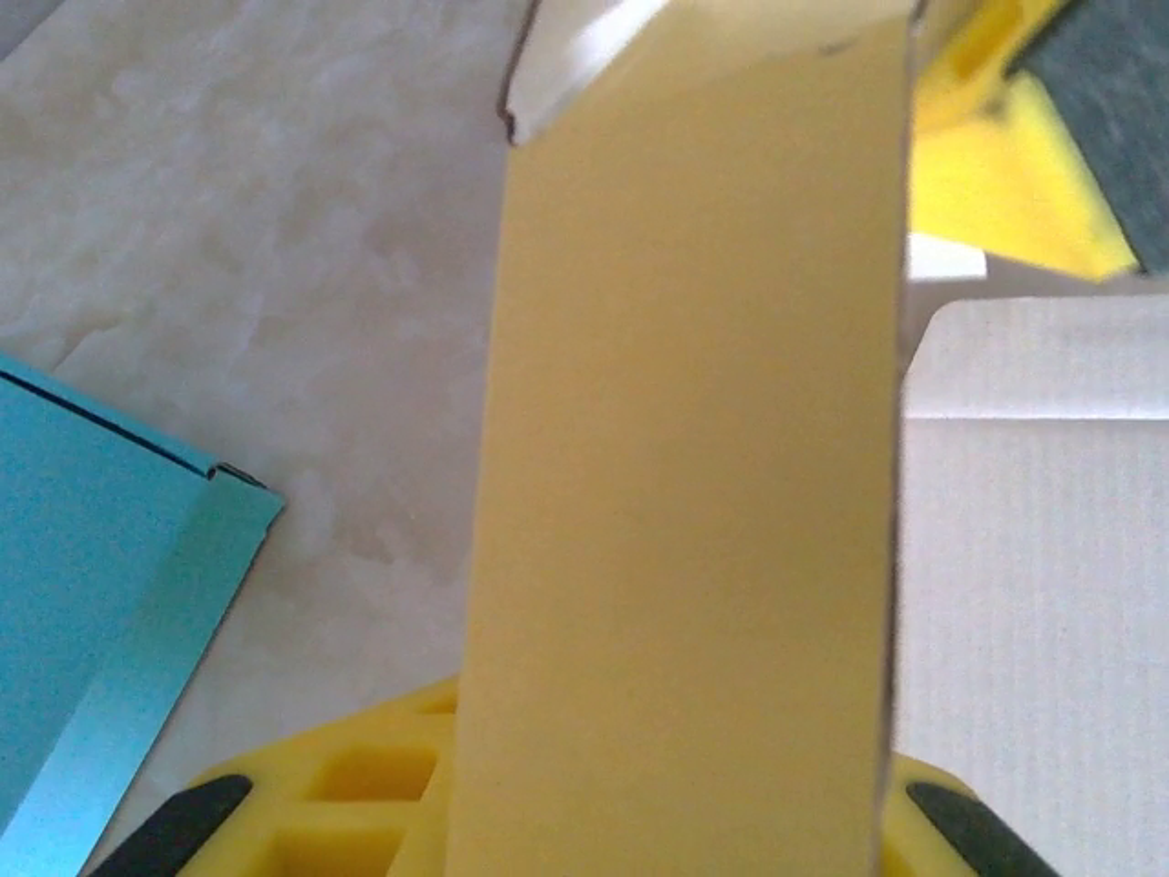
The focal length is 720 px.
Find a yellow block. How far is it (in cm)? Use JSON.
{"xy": [671, 707], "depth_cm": 4.4}
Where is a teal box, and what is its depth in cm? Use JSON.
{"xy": [132, 534], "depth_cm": 18.6}
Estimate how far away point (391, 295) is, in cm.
23.3
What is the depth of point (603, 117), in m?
0.049
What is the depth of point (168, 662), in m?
0.194
